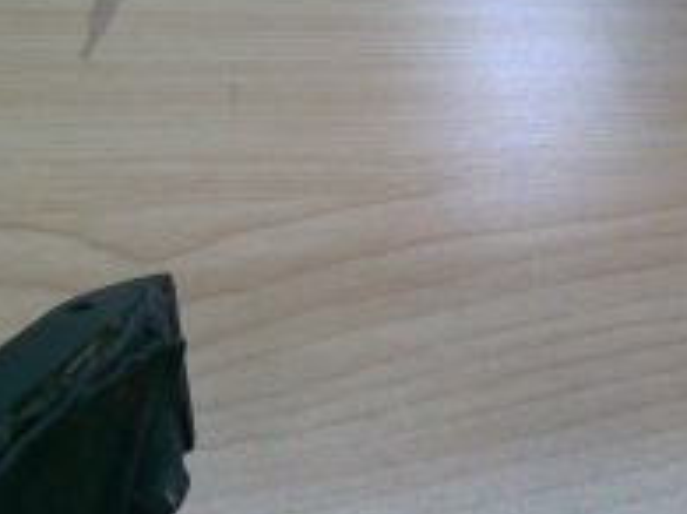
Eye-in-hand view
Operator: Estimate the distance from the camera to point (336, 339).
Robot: The camera sees point (336, 339) at a depth of 14.1 centimeters.
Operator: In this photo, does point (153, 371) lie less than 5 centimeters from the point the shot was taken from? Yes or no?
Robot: no
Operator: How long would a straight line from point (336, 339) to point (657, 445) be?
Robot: Straight-line distance, point (336, 339) to point (657, 445): 6.0 centimeters.
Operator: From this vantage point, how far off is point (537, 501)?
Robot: In this image, the depth of point (537, 501) is roughly 11.9 centimeters.
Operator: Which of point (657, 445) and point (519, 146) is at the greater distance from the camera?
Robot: Of point (657, 445) and point (519, 146), the one sitting further away is point (519, 146).
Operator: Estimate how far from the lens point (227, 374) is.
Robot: The image puts point (227, 374) at a depth of 13.8 centimeters.
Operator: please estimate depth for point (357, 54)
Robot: The camera is separated from point (357, 54) by 19.8 centimeters.
